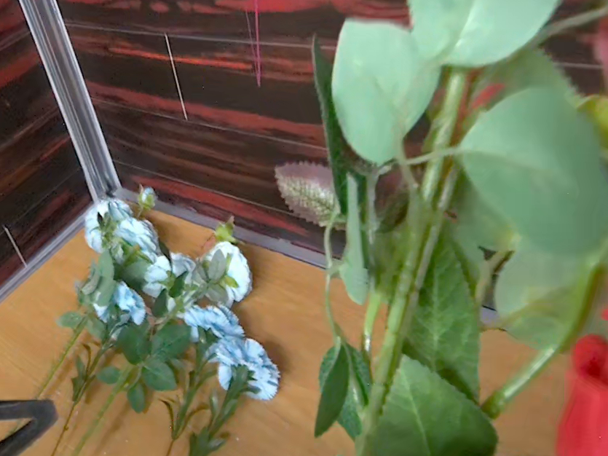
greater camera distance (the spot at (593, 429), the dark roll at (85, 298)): no dark roll visible
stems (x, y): (400, 305)
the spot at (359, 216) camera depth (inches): 6.1
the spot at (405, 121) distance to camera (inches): 5.7
